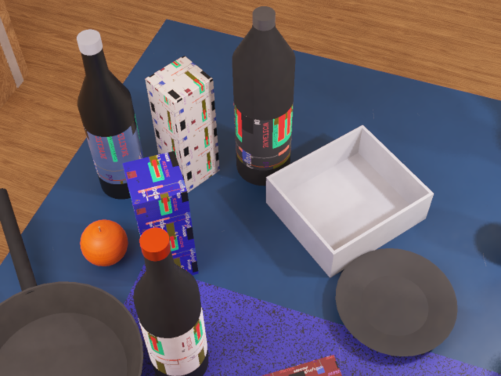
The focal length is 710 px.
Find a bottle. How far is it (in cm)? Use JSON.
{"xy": [106, 117], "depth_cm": 98.5}
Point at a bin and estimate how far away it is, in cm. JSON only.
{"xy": [347, 199], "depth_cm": 112.6}
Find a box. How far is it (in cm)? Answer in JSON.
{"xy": [185, 118], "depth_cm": 101.5}
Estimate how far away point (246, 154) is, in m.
1.10
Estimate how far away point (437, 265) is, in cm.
105.5
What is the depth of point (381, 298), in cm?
101.8
